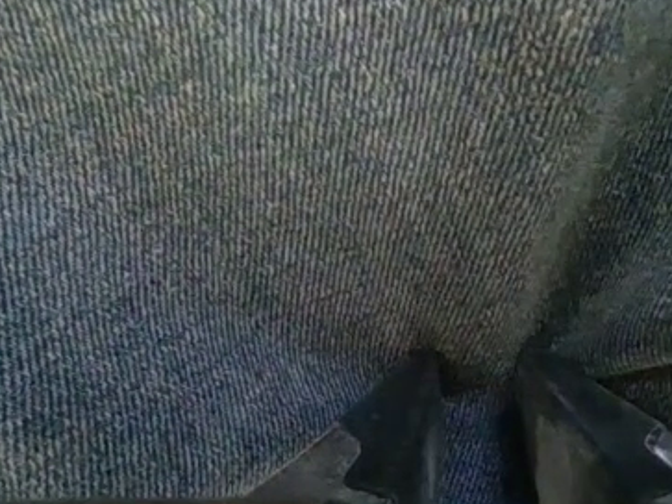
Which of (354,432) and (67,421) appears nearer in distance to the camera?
(354,432)

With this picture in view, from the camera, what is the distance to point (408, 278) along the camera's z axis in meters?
0.103

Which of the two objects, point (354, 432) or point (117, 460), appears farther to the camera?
point (117, 460)

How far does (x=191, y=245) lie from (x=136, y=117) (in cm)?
2.2

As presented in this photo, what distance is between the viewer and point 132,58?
9.7cm

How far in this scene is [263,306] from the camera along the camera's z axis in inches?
4.34

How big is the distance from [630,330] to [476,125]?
0.046 meters

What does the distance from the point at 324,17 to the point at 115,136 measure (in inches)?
1.53

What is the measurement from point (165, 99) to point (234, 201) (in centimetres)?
1.8

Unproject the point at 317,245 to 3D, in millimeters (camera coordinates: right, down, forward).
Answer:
(-3, -1, 103)

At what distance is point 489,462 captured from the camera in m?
0.110

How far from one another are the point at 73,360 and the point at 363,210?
0.193ft

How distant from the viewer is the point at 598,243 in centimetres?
9.9

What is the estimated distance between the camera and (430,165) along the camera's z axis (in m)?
0.094

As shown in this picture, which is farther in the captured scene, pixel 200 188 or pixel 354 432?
pixel 200 188

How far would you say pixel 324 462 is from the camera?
0.066 m

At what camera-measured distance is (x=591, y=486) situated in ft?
0.213

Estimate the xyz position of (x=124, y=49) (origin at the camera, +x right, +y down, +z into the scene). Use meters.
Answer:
(-0.031, -0.031, 0.097)

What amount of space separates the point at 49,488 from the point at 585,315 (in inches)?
4.08

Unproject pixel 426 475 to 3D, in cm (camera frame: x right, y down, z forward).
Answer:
(1.2, 2.9, 7.6)

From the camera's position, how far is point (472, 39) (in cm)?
8.6
